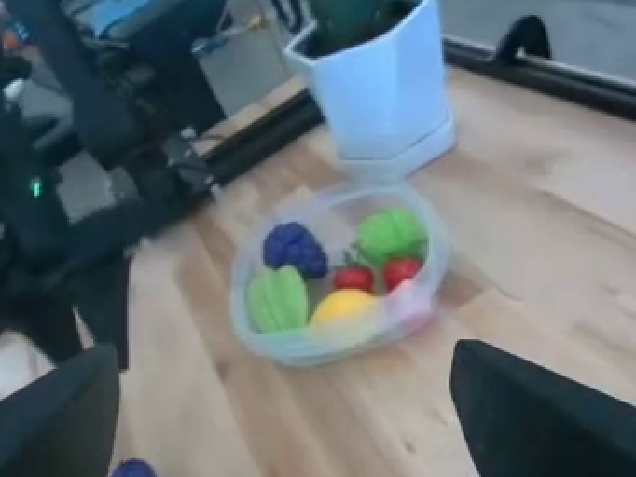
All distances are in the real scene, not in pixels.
The distance separating the point at x=573, y=181 and the point at x=198, y=164 is roughly 16.5 inches.
The camera sees the point at x=198, y=164 at a depth of 29.2 inches.
Given the point at x=517, y=258 and the point at x=603, y=66, the farther one from the lens is the point at x=603, y=66.
The z-distance from the camera to the point at x=573, y=181 is 20.3 inches.
